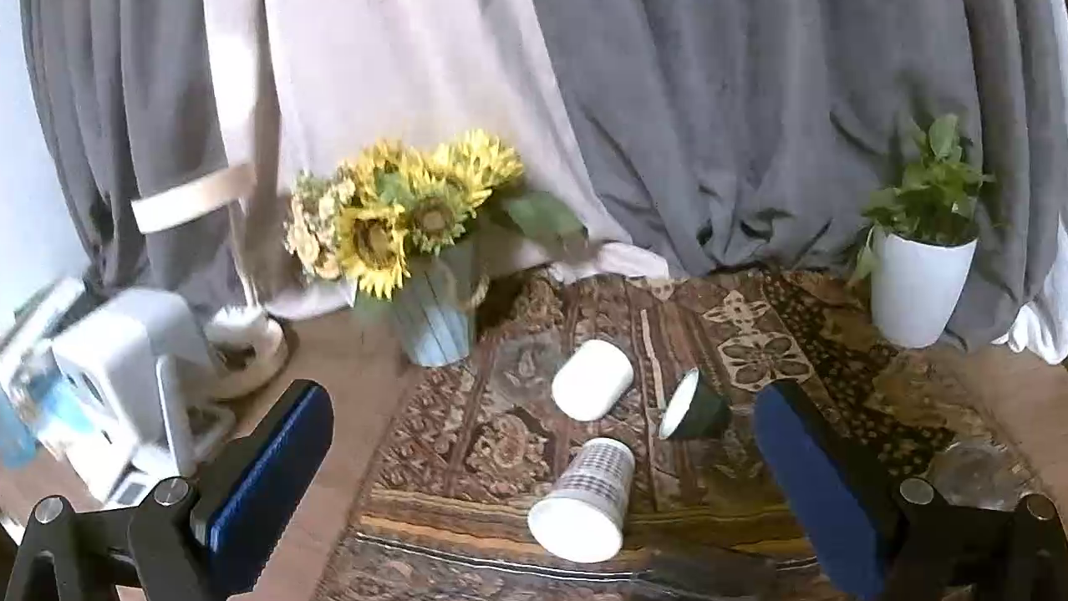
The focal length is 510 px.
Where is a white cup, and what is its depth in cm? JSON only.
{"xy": [592, 379], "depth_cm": 49.2}
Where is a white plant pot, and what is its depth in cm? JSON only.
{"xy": [917, 282], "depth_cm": 47.2}
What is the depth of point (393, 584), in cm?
33.2
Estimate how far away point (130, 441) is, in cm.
37.2
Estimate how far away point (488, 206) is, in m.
0.655
